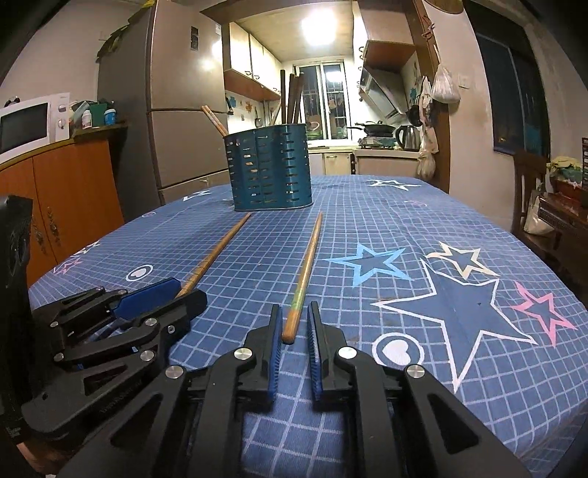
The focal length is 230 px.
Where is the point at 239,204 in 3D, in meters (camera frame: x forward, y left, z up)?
(0.394, 0.095, 0.082)

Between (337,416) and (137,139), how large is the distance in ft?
3.683

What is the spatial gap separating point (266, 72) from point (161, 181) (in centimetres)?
230.9

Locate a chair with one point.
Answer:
[529, 183]

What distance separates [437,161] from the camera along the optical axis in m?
1.105

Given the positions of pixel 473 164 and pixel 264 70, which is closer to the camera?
pixel 473 164

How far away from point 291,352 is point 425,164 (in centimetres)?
145.0

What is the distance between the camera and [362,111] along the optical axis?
2783 millimetres

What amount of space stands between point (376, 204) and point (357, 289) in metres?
0.247

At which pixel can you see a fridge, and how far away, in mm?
[176,110], 772 mm

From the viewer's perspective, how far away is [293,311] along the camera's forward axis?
0.136m

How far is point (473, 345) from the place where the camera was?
88 millimetres

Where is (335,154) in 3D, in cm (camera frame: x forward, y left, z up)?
(275.0, -56.5, 126.4)

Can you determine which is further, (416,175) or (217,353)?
(416,175)

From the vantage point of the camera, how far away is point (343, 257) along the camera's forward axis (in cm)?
20.2

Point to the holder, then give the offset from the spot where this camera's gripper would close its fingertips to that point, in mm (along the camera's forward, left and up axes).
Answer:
(270, 168), offset (220, 37, 170)

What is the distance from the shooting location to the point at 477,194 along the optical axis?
1.046 meters

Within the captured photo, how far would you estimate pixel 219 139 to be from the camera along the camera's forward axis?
3.641ft

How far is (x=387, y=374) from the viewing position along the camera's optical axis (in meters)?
0.069

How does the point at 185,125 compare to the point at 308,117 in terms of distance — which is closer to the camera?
the point at 185,125
